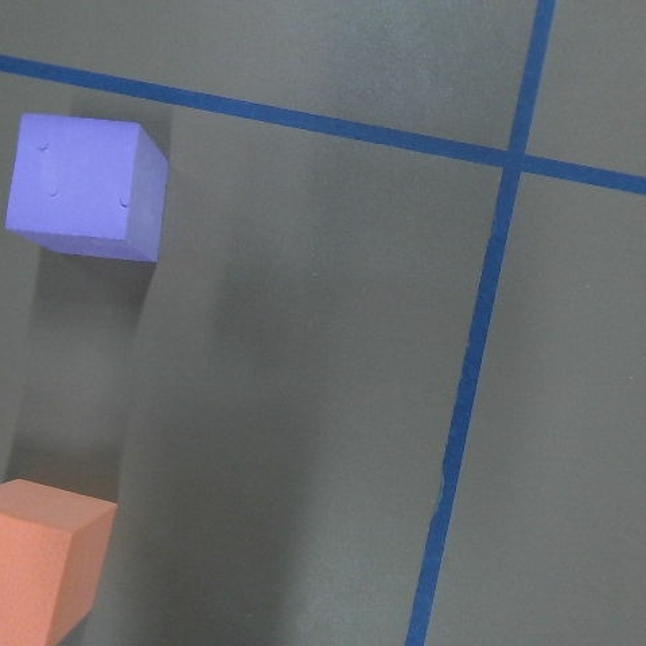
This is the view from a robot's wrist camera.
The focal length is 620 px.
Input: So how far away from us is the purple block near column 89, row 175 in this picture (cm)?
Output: 31.0 centimeters
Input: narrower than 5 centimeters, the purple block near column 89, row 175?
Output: no
